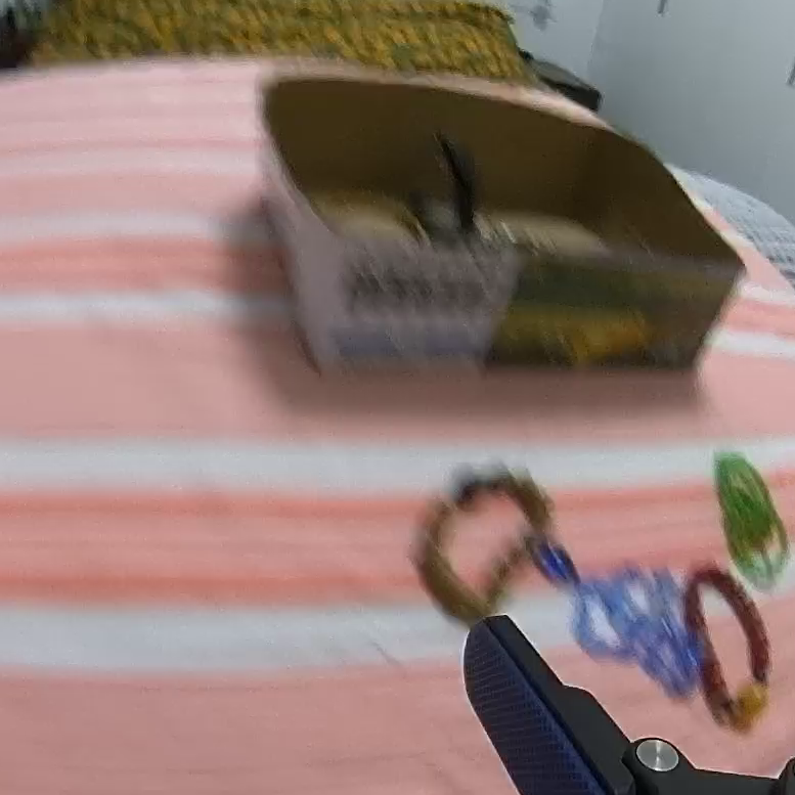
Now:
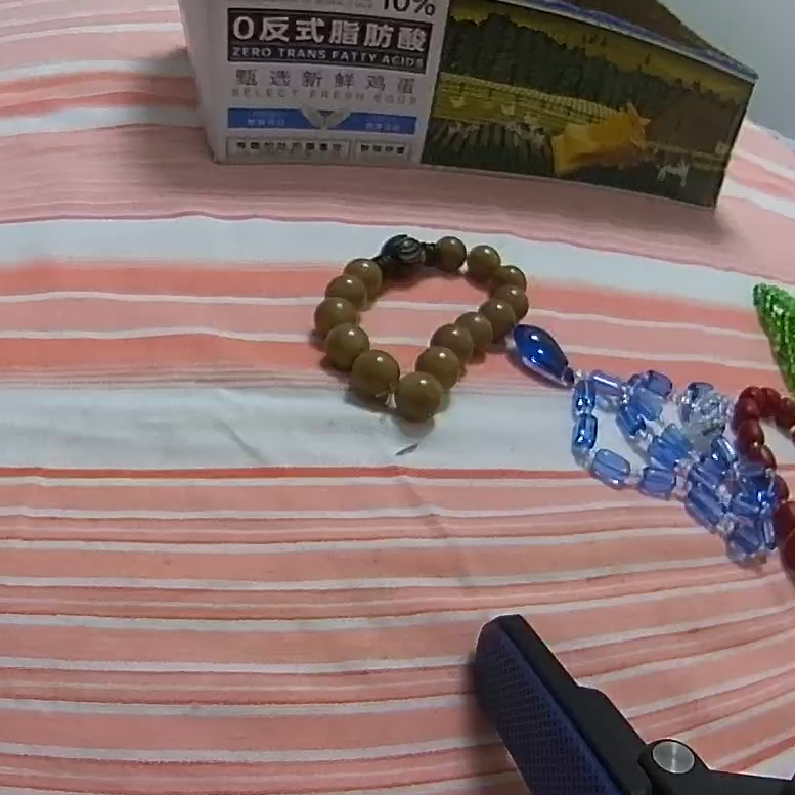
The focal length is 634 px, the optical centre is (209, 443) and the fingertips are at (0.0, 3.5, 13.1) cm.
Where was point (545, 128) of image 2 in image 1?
[569, 335]
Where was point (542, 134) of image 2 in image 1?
[567, 341]
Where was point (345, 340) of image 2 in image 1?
[441, 576]
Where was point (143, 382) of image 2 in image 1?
[314, 607]
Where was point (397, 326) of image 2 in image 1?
[467, 553]
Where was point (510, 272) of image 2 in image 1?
[541, 495]
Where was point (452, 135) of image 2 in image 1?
[499, 347]
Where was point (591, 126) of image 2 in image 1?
[606, 331]
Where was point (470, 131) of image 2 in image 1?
[512, 343]
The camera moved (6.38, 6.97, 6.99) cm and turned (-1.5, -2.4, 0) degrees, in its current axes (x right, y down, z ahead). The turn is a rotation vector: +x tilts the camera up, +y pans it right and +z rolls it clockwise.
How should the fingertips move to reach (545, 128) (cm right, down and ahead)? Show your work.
Match in image 1: (569, 335)
Lens distortion: too large to triangulate
Depth by eye ≈ 21.6 cm
Right of the camera ≈ 14.2 cm
Down from the camera ≈ -13.3 cm
Offset = (right, down, depth) - fingertips = (14.2, -13.3, 21.6) - (0.0, 3.5, 13.1) = (14.2, -16.8, 8.5) cm
Would closing now pinch that exact spot? no
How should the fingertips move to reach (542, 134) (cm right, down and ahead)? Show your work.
Match in image 1: (567, 341)
Lens distortion: too large to triangulate
Depth by eye ≈ 21.9 cm
Right of the camera ≈ 14.2 cm
Down from the camera ≈ -13.1 cm
Offset = (right, down, depth) - fingertips = (14.2, -13.1, 21.9) - (0.0, 3.5, 13.1) = (14.2, -16.6, 8.8) cm
Would closing now pinch that exact spot? no
